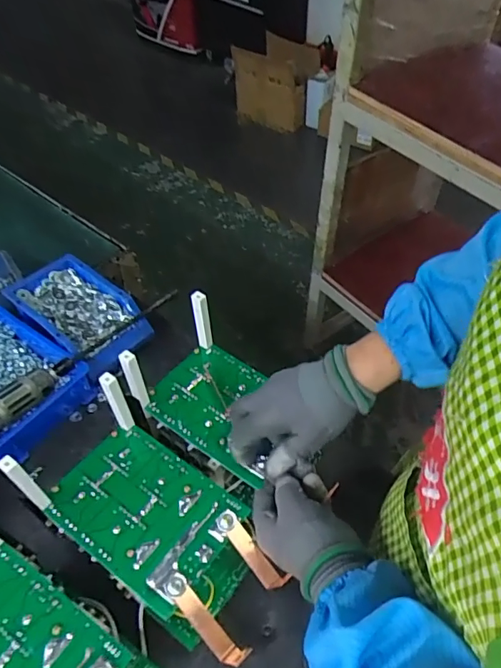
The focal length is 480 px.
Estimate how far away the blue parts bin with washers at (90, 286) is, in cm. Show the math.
Endpoints: (22, 280), (117, 365)
Real span ≈ 18.7 cm
Span in pixels = sqrt((117 - 22)^2 + (365 - 280)^2) = 127 px
Distance = focal length * real span / span in pixels = 480 * 18.7 / 127 = 70.7 cm
